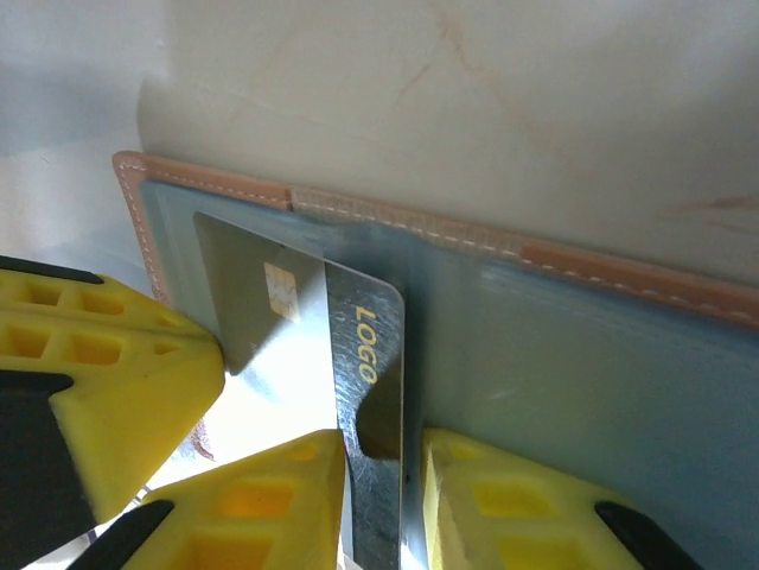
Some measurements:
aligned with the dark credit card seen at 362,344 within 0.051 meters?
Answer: Yes.
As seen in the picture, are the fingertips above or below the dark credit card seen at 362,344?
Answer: Below.
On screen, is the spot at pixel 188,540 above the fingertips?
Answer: No.
